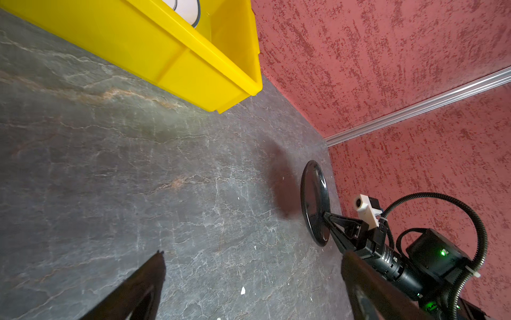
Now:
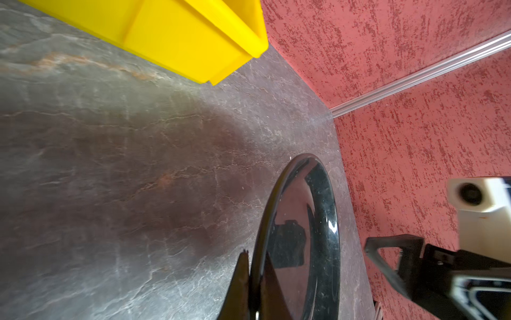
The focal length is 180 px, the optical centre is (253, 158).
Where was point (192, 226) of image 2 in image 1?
[194, 223]
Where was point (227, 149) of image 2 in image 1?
[227, 165]
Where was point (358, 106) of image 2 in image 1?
[351, 137]
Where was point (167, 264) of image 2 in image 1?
[173, 250]
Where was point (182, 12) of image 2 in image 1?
[202, 65]
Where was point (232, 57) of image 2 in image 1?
[234, 94]
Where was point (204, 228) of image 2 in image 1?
[203, 226]
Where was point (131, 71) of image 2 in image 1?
[160, 101]
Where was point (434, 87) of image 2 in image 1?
[418, 123]
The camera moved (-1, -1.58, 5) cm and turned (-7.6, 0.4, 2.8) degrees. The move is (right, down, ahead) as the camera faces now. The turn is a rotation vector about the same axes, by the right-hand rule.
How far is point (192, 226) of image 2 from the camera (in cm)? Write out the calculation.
In image 1: (194, 223)
Lens distortion: small
With the camera's turn undone = (194, 223) rotated by (7.6, -0.4, -2.8) degrees = (197, 200)
Disparity in y = 200 - 226 = -26 px
Pixels from centre = 200 - 158 = 42 px
Depth = (focal length * move down - pixels from centre * move ahead) / disparity = (180 * (-1.58) - 42 * 5) / (-26) = (-284.4 - 210) / (-26) = -494.4 / (-26) = 19.0 cm
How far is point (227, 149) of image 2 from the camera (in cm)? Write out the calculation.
In image 1: (227, 165)
Lens distortion: small
With the camera's turn undone = (227, 165) rotated by (7.6, -0.4, -2.8) degrees = (225, 142)
Disparity in y = 142 - 149 = -7 px, too small to triangulate
Estimated depth ~ 24.9 cm
